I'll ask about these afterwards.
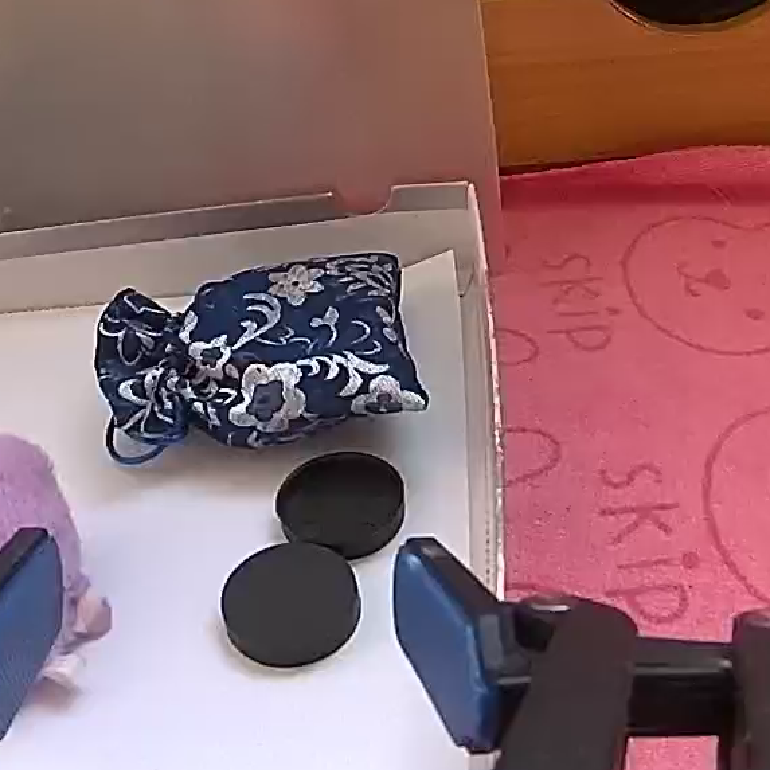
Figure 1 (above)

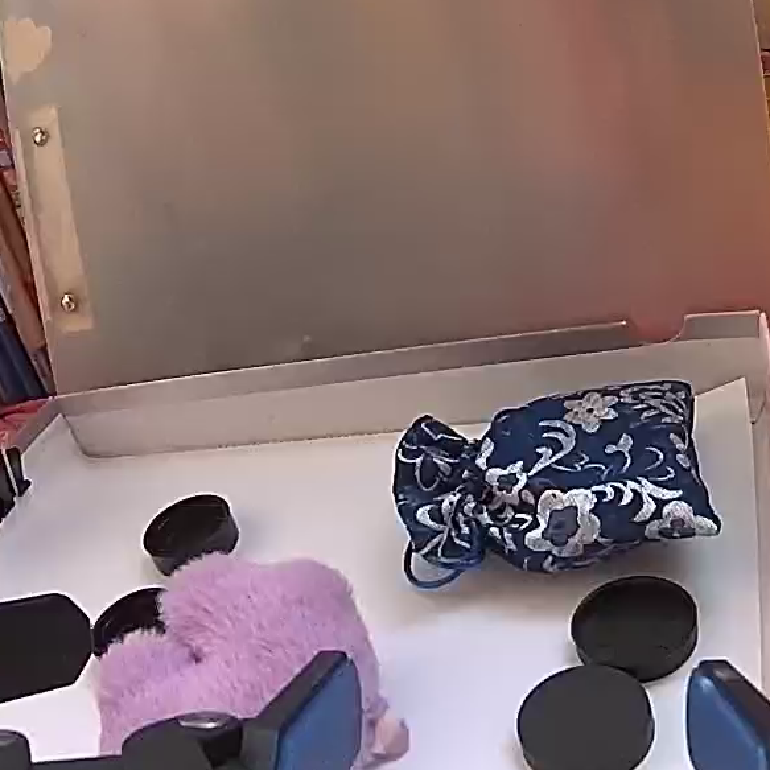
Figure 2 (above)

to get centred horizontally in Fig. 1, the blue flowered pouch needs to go right.
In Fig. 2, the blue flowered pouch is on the right.
